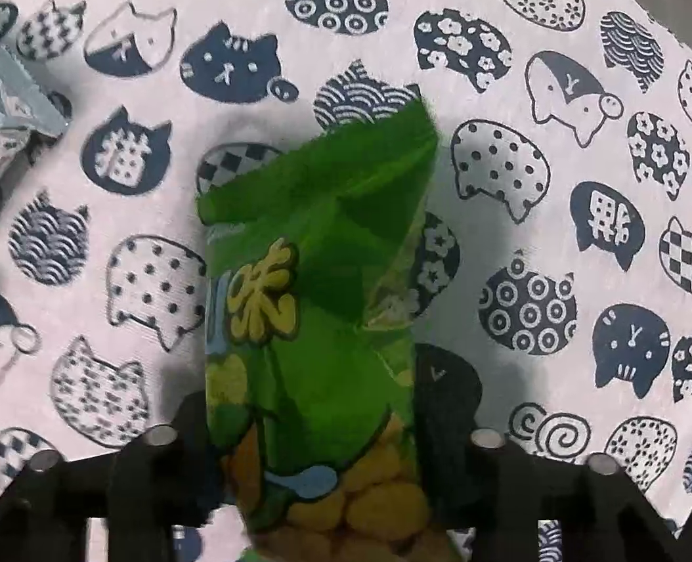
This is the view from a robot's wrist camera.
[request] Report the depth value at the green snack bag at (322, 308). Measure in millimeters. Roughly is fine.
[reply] 83 mm
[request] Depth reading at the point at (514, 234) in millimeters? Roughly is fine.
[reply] 138 mm
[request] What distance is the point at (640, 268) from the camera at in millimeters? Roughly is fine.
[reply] 136 mm
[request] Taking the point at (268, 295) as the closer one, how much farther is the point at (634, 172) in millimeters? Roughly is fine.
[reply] 57 mm
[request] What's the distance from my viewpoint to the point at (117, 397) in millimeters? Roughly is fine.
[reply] 122 mm
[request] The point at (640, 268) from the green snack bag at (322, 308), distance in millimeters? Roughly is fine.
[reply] 138 mm
